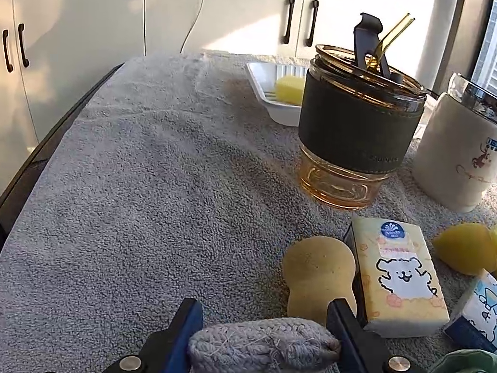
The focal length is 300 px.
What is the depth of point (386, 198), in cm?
24.5
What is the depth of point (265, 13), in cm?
57.3
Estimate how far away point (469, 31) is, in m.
0.544
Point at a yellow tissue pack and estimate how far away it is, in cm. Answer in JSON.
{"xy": [398, 279], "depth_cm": 15.1}
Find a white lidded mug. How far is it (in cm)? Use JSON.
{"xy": [465, 154], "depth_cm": 21.2}
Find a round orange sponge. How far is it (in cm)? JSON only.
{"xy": [465, 247], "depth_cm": 17.6}
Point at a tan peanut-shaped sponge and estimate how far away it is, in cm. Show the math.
Position in the image: (316, 272)
Opposite edges: (284, 281), (353, 280)
Apparent span = sqrt((353 - 284)**2 + (281 - 280)**2) = 69 px
Real span ~ 3.5 cm
Distance = focal length * real span / apparent span = 300 * 3.5 / 69 = 15.2 cm
